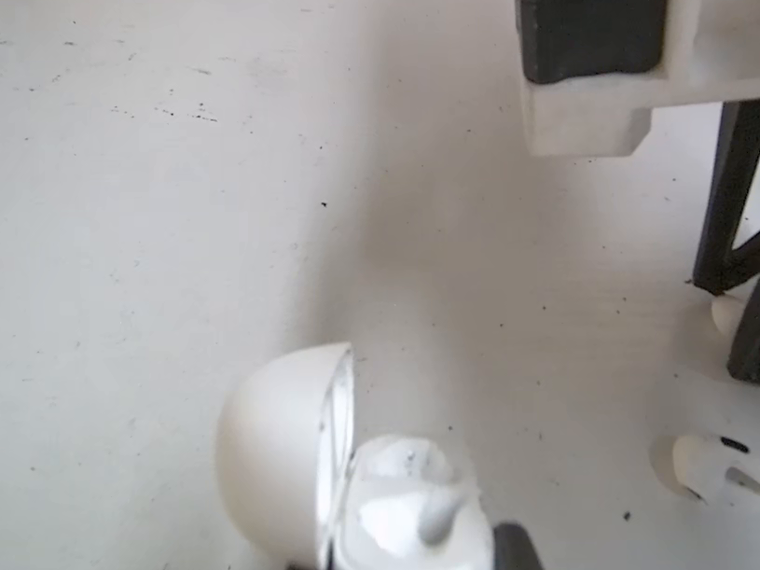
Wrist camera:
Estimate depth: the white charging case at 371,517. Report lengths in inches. 3.0 in
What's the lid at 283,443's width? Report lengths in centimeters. 1.8 cm
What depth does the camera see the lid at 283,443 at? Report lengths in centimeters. 8.1 cm
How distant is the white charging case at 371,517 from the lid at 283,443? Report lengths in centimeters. 1.4 cm
